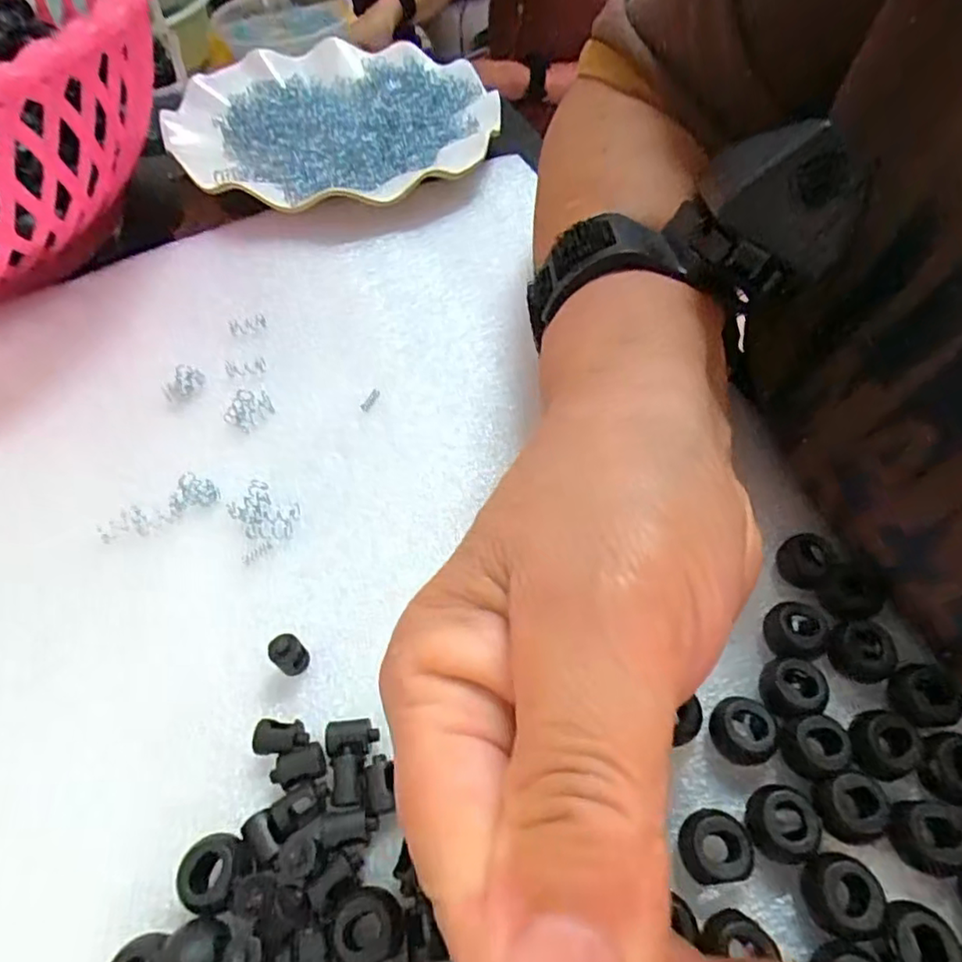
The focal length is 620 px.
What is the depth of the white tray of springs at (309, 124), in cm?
35.8
